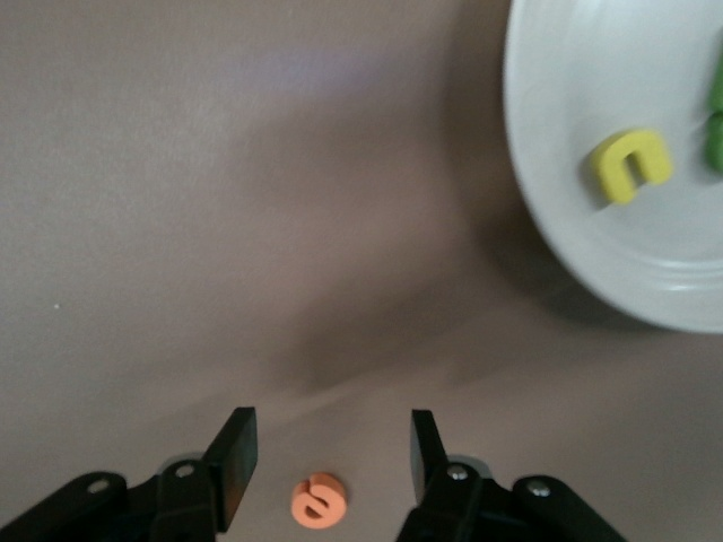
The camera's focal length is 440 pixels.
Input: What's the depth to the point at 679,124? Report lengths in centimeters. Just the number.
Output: 16.4
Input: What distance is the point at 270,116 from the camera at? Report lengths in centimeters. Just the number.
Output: 15.7
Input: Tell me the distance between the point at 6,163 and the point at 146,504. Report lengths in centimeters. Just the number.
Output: 13.2
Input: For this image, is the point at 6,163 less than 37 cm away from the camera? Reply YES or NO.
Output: YES
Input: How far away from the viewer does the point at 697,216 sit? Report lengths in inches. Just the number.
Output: 6.9
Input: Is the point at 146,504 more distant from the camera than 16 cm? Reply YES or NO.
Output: NO
